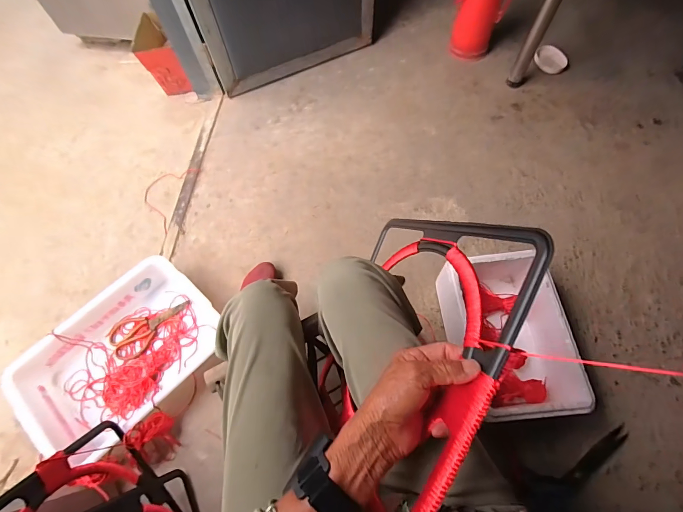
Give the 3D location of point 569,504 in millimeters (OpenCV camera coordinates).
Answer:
(480, 523, 711)

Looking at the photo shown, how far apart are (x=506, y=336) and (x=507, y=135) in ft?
3.21

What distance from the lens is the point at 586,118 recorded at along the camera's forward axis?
112.5cm

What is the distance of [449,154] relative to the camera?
3.472 feet

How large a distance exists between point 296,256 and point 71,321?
55.5 cm

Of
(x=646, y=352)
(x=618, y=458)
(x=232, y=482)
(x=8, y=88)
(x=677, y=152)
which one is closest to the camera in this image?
(x=232, y=482)

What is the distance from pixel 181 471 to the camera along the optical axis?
29.02 inches

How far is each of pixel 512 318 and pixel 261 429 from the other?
28.5 centimetres

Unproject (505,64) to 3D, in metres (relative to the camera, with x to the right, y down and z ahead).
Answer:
(0.611, -0.718, 1.262)

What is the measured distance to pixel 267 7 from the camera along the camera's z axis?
1061mm

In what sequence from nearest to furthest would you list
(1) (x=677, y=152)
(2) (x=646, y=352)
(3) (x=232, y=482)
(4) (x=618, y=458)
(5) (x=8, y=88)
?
(3) (x=232, y=482), (4) (x=618, y=458), (2) (x=646, y=352), (1) (x=677, y=152), (5) (x=8, y=88)

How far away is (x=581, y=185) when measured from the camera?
1.02 m

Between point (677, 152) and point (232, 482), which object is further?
point (677, 152)

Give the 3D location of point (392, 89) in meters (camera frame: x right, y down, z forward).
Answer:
(0.181, -0.592, 1.200)

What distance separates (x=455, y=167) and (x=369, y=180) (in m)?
0.27

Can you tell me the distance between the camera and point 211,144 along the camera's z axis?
1.12 meters

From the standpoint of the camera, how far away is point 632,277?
0.89 m

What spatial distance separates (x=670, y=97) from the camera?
3.852ft

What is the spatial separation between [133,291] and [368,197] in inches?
27.08

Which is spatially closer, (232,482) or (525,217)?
(232,482)

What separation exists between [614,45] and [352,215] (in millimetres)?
1169

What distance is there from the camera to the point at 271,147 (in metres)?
1.09

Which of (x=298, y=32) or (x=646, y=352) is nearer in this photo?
(x=646, y=352)
